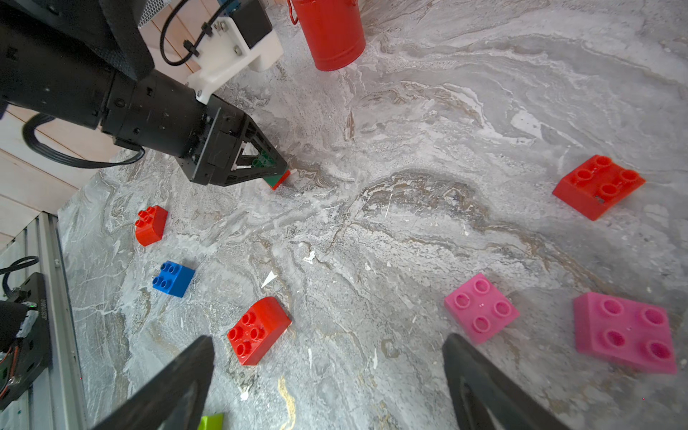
Input: How far to go forward till I'm level with the square pink brick at x=478, y=306?
Options: 3.7 in | 2.3 in | 9.3 in | 5.9 in
Output: 2.3 in
Input: What's the left-right separation from the fingertips to the square pink brick at x=478, y=306?
Options: right 4.0 in | left 4.0 in
Output: right 4.0 in
